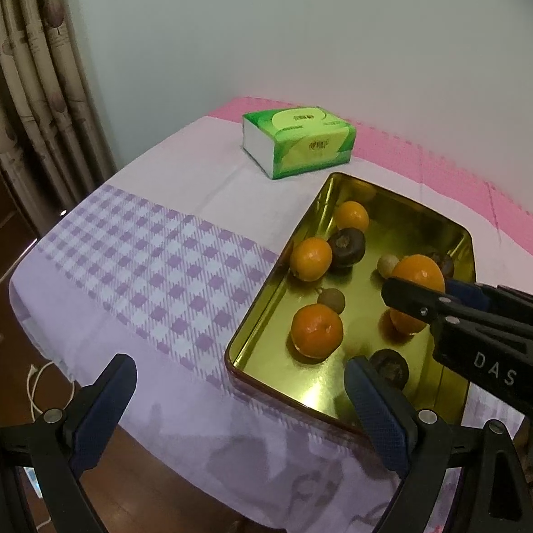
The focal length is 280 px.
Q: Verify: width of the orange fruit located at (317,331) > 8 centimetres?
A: no
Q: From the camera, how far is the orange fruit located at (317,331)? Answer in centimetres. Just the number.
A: 19.2
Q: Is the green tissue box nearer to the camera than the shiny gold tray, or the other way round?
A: shiny gold tray
